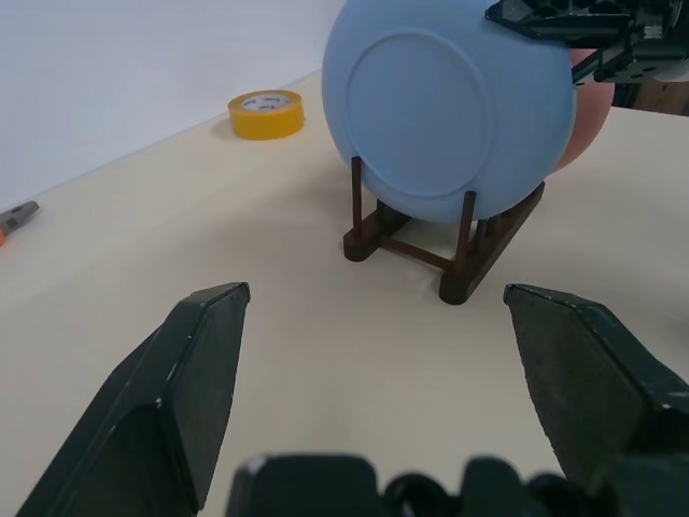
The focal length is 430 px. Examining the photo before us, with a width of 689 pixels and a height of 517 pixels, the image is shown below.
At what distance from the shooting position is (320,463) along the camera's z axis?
0.169 ft

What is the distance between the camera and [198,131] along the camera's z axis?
58.5cm

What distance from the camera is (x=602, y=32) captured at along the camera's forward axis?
0.707ft

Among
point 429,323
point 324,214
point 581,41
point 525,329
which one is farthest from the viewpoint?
point 324,214

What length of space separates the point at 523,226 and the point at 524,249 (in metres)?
0.03

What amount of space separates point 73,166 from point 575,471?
570mm

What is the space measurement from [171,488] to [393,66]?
247 millimetres

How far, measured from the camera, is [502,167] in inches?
9.95

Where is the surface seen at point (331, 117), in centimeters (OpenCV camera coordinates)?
(-1.0, -10.2, 30.6)

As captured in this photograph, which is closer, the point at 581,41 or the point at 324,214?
the point at 581,41

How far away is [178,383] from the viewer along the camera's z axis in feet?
0.20

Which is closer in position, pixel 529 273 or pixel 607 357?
pixel 607 357

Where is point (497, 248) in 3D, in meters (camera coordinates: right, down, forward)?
(0.121, -0.009, 0.336)

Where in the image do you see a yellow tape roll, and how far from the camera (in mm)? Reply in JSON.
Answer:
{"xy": [266, 113], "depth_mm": 542}

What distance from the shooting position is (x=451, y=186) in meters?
0.27

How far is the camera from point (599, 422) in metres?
0.07

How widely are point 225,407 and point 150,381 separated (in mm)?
24

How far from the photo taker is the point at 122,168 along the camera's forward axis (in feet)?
1.68
